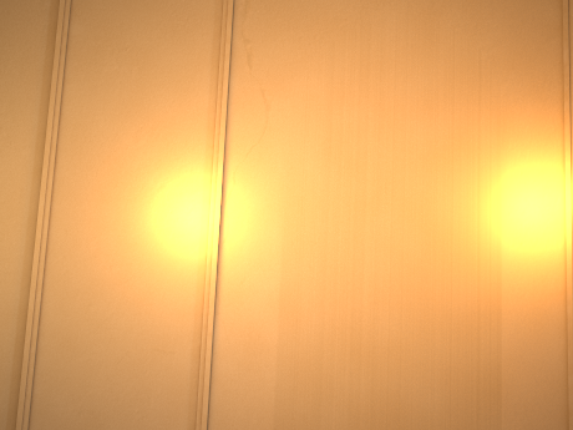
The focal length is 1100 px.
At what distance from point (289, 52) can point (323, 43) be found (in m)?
0.14

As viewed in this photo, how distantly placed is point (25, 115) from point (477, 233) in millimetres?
1838

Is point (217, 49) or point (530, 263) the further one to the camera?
point (217, 49)

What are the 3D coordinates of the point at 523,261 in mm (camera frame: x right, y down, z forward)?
(850, 165, 3918)

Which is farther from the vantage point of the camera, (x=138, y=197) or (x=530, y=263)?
(x=138, y=197)

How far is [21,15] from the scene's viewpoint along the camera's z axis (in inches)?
178

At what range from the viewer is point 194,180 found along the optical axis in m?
4.37

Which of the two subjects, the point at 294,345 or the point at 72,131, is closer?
the point at 294,345

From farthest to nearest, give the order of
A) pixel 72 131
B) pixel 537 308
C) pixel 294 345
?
1. pixel 72 131
2. pixel 294 345
3. pixel 537 308

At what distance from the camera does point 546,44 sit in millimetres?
4061

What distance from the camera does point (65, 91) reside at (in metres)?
4.46

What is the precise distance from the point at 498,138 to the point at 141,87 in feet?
4.75

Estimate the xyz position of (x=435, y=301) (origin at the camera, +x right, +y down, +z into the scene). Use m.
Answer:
(0.55, 0.31, 4.03)

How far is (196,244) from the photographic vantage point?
4.31m

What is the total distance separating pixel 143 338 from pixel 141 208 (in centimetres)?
51

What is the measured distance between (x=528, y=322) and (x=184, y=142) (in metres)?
1.52

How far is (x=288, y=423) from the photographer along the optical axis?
13.4 feet

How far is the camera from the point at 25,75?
14.6 ft

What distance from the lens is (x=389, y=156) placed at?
422 cm

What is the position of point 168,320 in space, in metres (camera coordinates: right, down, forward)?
(-0.45, 0.40, 4.25)

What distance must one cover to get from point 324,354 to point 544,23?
4.88 feet

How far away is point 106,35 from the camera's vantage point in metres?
4.52

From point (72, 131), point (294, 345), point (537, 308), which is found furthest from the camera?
point (72, 131)
